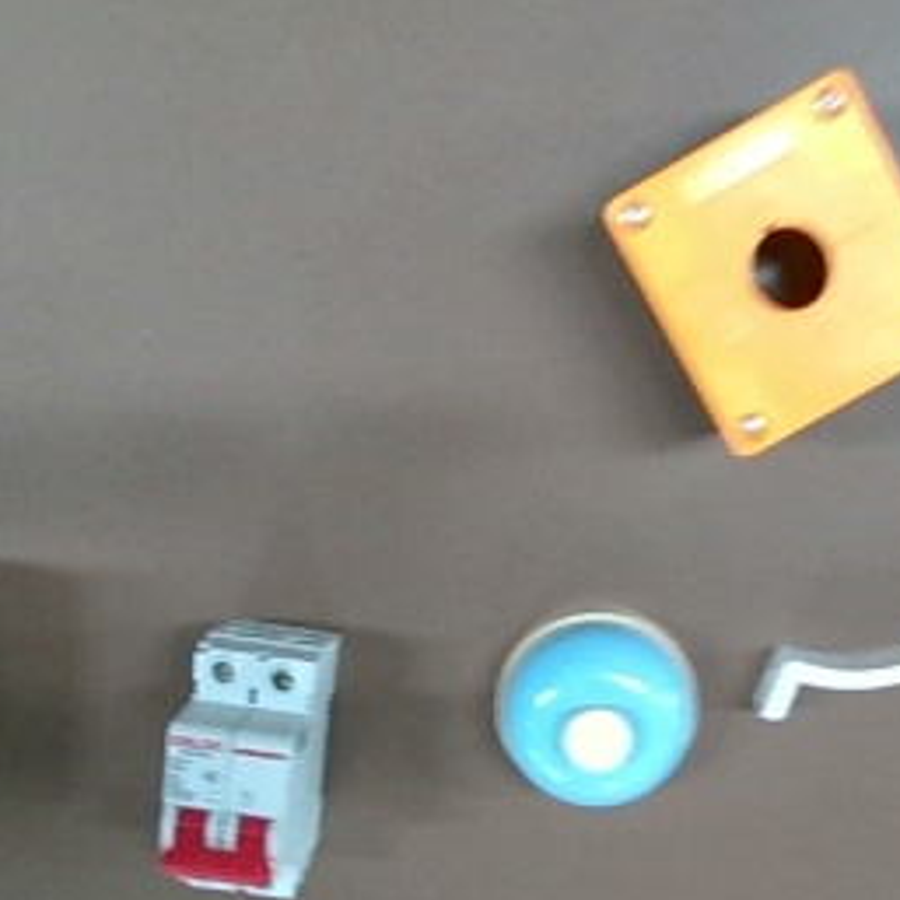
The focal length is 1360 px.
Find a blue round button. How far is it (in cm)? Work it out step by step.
Position in the image: (593, 695)
Endpoints: (499, 710), (695, 710)
Span in pixels = 695 - 499 = 196 px
Real span ≈ 6.1 cm
Distance = focal length × real span / span in pixels = 1360 × 6.1 / 196 = 42.3 cm
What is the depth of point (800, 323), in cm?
36.1
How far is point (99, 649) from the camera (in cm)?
44.3
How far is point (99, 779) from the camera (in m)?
0.454
